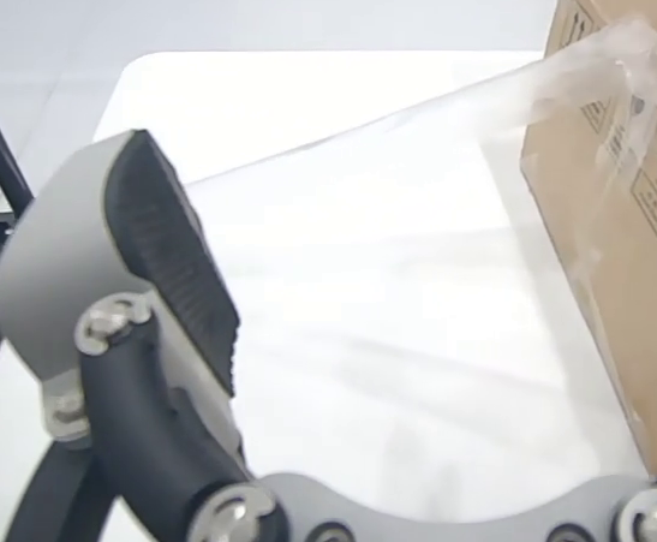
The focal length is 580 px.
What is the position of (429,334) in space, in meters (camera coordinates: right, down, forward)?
(0.058, 0.037, 0.341)

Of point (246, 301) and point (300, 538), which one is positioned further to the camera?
point (246, 301)

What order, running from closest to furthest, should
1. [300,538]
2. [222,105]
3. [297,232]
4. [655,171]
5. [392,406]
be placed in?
[300,538] < [655,171] < [392,406] < [297,232] < [222,105]

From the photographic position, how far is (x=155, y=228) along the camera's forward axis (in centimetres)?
9.6

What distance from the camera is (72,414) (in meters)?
0.085

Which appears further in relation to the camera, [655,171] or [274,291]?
[274,291]

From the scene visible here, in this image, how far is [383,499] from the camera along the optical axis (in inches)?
11.45

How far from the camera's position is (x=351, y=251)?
0.380 meters

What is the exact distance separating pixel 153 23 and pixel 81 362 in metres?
1.930

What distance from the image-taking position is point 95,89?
5.118ft

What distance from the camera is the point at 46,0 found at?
1.856 meters

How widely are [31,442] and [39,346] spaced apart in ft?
0.855

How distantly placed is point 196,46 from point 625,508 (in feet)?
5.955

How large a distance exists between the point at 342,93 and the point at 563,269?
243mm

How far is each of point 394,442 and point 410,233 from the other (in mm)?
138

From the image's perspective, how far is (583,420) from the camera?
0.999 ft

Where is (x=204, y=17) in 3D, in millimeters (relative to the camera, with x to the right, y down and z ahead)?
(-402, -792, 1794)

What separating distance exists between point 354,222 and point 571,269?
0.479ft

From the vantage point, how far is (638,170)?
26.1 centimetres

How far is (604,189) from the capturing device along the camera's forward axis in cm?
29.8

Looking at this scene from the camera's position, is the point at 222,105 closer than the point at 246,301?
No

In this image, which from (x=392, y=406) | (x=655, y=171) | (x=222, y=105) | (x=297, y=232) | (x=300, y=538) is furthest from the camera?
(x=222, y=105)

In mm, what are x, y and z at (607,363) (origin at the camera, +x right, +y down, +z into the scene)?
(157, 55, 319)
